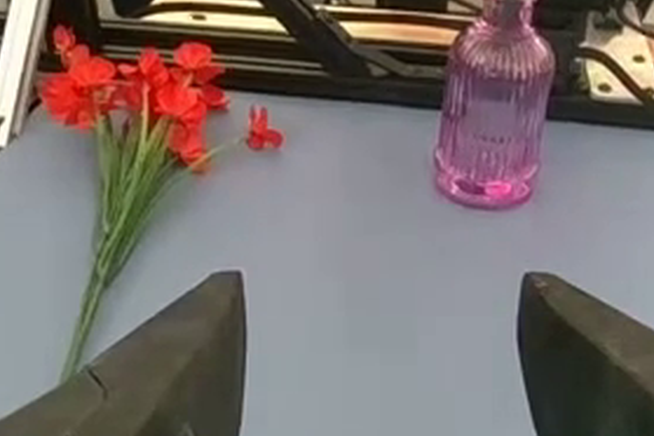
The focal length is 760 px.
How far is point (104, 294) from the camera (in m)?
0.402
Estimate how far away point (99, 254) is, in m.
0.415
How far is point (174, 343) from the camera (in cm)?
8.0
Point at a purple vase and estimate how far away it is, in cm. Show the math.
Position in the image: (500, 69)
Edges: (446, 88), (547, 103)
Size in pixels = sqrt((547 - 446)**2 + (103 - 88)**2) = 102 px
True size ~ 5.8 cm
Distance from the camera = focal length * true size / size in pixels = 760 * 5.8 / 102 = 43.2 cm
